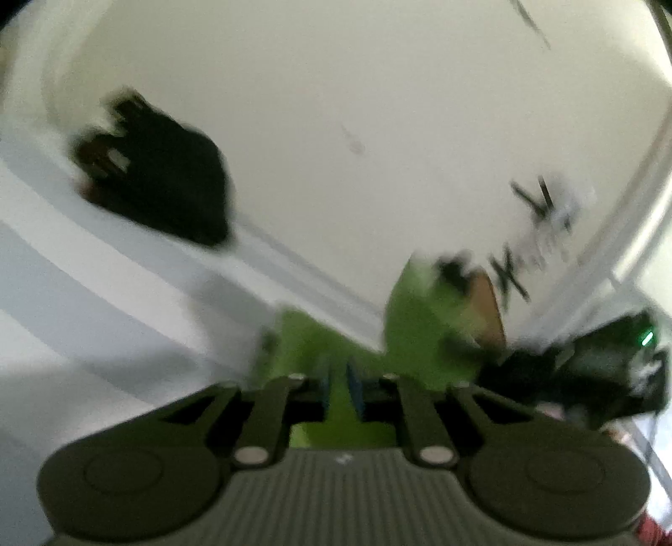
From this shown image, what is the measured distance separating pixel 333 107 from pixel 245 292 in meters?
0.34

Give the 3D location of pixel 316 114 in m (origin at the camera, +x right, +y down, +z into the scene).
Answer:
(-0.043, -0.283, 0.456)

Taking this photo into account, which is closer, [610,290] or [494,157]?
[494,157]

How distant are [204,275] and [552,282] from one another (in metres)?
0.91

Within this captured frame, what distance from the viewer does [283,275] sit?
0.43 metres

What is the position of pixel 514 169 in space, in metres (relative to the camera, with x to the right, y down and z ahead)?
(0.378, -0.258, 0.580)

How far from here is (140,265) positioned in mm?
220

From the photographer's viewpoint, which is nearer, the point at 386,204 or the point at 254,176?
the point at 254,176

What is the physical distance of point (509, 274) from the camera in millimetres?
721

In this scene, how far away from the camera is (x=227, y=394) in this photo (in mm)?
85

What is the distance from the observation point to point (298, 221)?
54.7 cm

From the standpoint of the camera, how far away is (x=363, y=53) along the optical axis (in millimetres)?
406

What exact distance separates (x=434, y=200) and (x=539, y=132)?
322 millimetres

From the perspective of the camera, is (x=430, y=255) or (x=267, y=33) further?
(x=430, y=255)

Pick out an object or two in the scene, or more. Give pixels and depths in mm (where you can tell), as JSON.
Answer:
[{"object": "brown mat", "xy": [489, 303], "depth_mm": 728}, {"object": "small green knitted garment", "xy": [420, 332]}, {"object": "cream wall", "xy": [378, 105], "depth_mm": 466}]

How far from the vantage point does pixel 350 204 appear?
1.805 ft

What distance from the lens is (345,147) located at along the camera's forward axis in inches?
19.49

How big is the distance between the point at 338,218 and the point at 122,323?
44.2 centimetres
